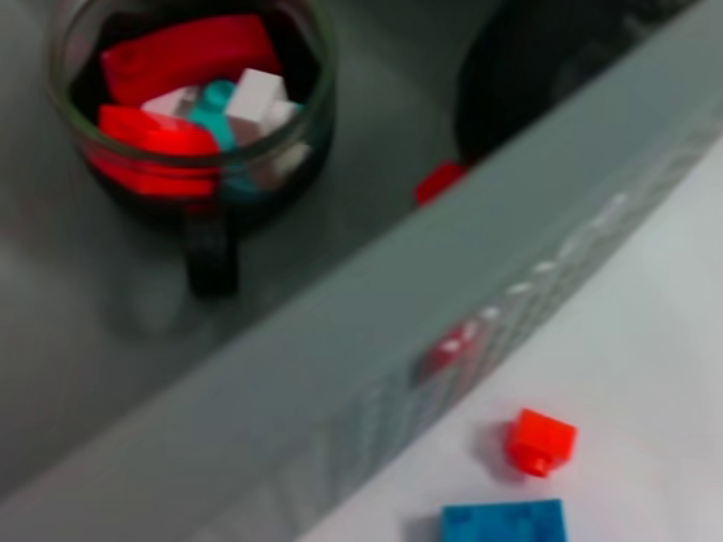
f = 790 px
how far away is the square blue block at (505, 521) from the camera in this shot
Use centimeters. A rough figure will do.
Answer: about 21 cm
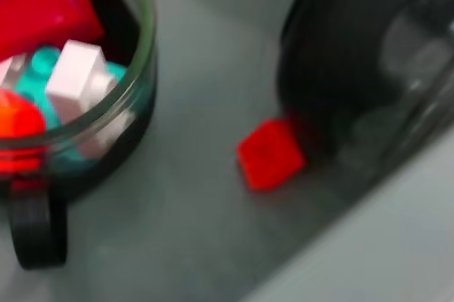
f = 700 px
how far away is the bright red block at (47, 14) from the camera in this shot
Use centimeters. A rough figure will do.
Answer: about 21 cm
